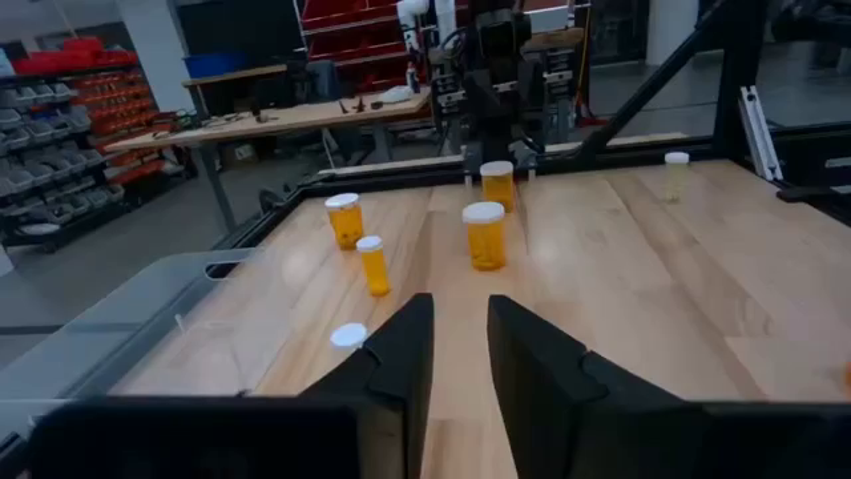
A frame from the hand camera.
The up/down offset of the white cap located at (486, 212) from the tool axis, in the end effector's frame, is 70 mm down.
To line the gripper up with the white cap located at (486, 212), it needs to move 50 mm right.
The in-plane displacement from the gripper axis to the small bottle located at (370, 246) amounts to 70 mm left and 95 mm down.
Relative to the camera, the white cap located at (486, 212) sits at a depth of 460 mm.
